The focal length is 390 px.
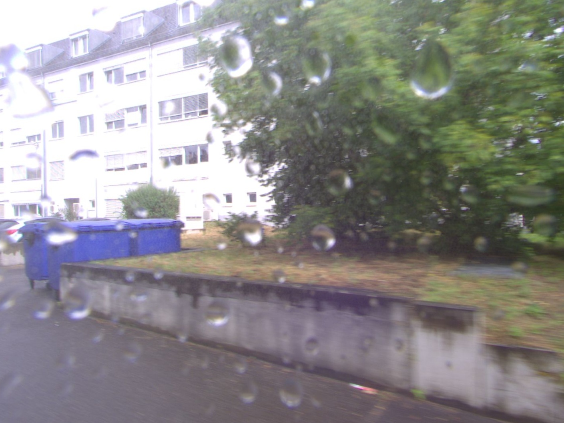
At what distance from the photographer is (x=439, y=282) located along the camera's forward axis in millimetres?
4170

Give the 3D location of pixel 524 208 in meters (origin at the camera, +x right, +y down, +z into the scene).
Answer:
(3.96, -0.04, 6.44)

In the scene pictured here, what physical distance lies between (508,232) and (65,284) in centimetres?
714

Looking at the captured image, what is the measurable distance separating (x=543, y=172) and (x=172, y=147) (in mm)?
23903

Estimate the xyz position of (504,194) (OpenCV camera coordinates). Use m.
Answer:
(2.88, -0.21, 5.11)

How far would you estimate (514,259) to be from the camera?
6089 mm

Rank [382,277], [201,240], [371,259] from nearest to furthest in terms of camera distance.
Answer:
[382,277]
[371,259]
[201,240]

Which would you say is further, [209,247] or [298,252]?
[209,247]

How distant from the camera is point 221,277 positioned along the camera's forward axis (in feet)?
14.8

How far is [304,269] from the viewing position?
513 centimetres

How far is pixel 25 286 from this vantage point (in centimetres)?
819

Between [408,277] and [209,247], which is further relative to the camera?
[209,247]

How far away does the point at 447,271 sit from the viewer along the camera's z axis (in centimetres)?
489

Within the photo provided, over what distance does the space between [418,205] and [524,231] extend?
7.62 feet

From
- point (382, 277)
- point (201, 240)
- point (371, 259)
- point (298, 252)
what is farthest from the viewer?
point (201, 240)

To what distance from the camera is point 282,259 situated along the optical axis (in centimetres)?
612

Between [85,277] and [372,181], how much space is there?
14.3 ft

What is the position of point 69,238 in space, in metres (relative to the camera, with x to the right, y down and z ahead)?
(-3.50, 0.42, 6.44)

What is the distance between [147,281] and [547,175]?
4.92m

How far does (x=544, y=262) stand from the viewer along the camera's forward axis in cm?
561

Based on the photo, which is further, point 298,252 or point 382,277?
point 298,252

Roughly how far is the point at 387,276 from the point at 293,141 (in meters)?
2.43

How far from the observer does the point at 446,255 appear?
21.5 ft
